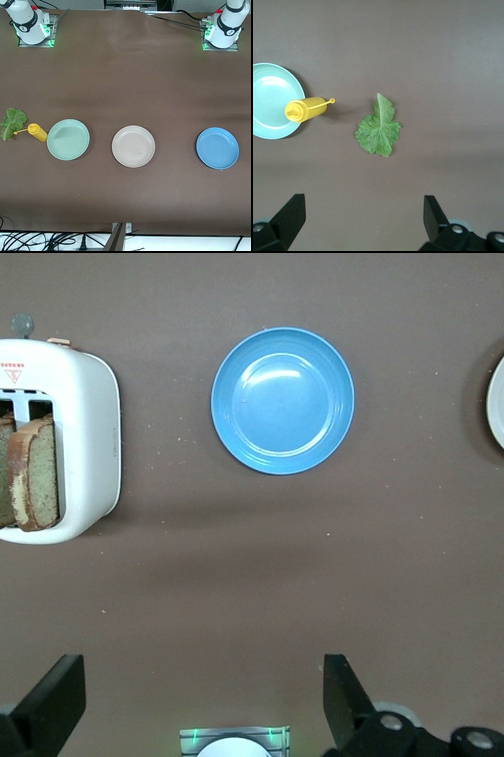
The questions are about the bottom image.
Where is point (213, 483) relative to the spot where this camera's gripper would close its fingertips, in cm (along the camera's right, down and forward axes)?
(-3.9, -9.6, 44.7)

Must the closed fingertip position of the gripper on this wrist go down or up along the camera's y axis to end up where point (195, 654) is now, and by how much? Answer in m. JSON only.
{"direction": "down", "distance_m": 0.187}

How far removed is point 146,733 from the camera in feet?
2.305

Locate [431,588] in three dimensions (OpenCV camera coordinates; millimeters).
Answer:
(294, 137, 676)

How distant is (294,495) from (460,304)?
0.350m

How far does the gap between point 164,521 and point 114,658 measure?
25.4 centimetres

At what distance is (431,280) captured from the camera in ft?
1.858

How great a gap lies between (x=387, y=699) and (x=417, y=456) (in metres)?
0.427

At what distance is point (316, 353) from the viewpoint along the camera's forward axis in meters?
0.562

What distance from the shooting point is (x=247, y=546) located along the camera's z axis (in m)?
0.636

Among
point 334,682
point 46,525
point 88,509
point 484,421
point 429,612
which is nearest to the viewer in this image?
point 334,682

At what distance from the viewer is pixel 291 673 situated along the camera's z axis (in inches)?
27.31

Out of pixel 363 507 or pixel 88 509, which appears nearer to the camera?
pixel 88 509

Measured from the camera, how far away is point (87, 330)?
54.7cm

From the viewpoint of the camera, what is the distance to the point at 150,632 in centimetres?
65.8

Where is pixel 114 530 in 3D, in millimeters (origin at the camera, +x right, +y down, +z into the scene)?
(-213, 40, 615)

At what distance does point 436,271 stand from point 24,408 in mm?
555

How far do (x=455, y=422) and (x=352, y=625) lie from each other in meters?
0.354

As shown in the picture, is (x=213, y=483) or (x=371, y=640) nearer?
(x=213, y=483)

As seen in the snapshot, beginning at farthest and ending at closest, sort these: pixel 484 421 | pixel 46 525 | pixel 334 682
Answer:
pixel 484 421
pixel 46 525
pixel 334 682

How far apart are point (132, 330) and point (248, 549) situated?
1.176 ft

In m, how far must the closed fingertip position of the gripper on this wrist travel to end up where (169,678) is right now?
0.580

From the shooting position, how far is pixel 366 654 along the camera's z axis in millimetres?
696

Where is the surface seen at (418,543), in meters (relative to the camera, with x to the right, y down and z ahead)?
(0.263, 0.061, 0.655)

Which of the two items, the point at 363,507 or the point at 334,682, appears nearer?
the point at 334,682

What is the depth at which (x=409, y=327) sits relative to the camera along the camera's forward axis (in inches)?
22.80

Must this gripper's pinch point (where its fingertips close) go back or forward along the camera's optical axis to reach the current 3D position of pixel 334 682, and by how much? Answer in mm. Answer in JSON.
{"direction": "back", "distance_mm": 29}
